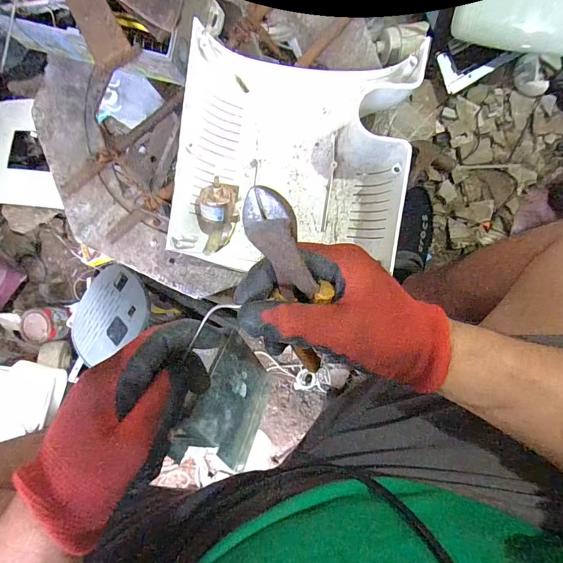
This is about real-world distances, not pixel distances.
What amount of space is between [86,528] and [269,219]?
0.200m

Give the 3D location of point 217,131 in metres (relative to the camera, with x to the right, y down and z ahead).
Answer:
(-0.066, -0.154, 0.359)

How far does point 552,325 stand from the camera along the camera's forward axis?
28.3 cm

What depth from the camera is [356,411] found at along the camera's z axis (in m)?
0.349

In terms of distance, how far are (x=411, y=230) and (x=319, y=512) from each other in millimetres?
528

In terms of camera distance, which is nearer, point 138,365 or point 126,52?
point 138,365

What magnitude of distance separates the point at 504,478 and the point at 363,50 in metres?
0.423

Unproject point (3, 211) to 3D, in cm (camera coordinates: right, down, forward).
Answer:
(-62.3, -15.6, 78.4)

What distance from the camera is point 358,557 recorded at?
206mm

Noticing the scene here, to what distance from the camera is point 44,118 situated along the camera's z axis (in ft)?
1.367

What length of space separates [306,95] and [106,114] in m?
0.628

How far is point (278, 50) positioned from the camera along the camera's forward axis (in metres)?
0.416

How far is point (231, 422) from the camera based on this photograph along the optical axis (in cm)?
32.1

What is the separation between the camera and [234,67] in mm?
368

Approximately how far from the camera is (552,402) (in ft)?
0.694

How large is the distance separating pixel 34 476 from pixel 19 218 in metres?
0.792

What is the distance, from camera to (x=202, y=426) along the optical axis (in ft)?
0.951

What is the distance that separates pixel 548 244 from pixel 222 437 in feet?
1.134

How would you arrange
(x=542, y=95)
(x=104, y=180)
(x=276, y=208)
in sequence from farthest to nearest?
1. (x=542, y=95)
2. (x=104, y=180)
3. (x=276, y=208)

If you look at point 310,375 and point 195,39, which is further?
point 310,375

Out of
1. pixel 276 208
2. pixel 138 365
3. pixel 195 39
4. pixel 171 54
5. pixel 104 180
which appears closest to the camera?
pixel 276 208

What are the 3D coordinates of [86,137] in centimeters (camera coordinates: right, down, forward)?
(-23.1, -17.0, 41.5)

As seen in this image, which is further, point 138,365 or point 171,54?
point 171,54
